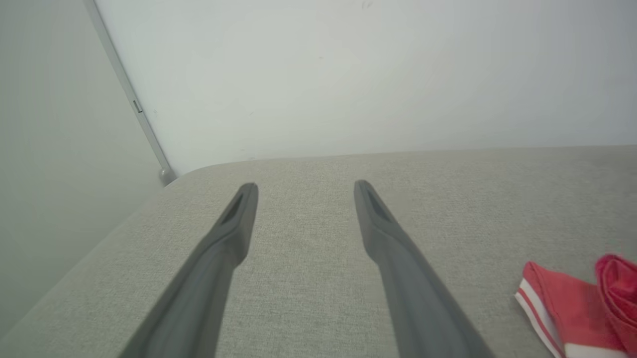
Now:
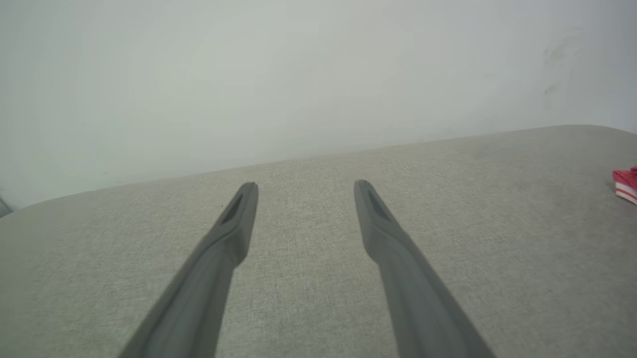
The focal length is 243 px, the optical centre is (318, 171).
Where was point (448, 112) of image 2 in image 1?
[565, 118]
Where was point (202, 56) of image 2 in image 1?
[332, 62]
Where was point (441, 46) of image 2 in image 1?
[563, 51]
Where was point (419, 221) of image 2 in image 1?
[532, 206]
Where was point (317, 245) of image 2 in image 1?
[441, 212]
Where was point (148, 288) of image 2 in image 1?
[321, 221]
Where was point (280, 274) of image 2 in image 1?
[415, 226]
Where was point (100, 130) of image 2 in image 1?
[247, 117]
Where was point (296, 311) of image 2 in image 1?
[432, 248]
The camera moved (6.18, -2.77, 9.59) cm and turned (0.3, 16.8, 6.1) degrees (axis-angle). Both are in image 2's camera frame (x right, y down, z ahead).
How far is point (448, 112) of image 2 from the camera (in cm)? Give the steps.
Match in image 1: (565, 118)
Lens distortion: too large to triangulate
Estimated depth ≈ 58.7 cm
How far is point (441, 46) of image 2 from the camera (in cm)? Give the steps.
Match in image 1: (563, 51)
Lens distortion: too large to triangulate
Estimated depth ≈ 51.0 cm
